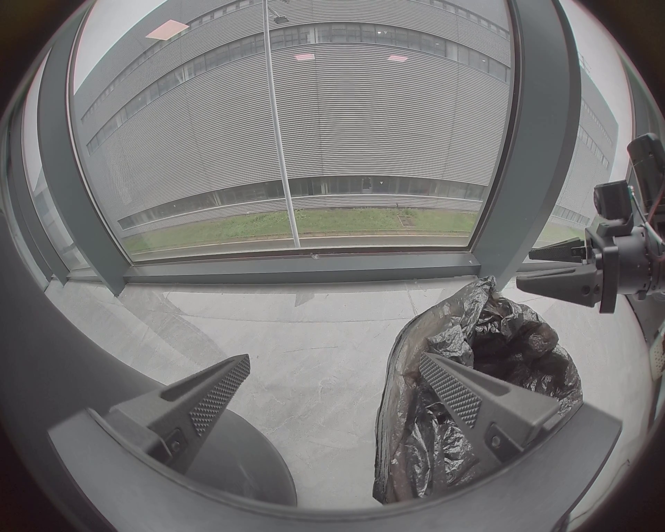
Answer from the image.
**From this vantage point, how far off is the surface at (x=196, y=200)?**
Roughly 40.9 cm from the viewpoint.

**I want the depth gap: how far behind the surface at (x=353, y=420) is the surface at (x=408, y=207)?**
Approximately 18.0 cm.

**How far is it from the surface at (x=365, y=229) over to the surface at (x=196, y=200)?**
Somewhere around 48.6 cm.

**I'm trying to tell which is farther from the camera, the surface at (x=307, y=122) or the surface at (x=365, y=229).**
The surface at (x=365, y=229), it's more distant.

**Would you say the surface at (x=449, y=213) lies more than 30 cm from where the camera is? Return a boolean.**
True

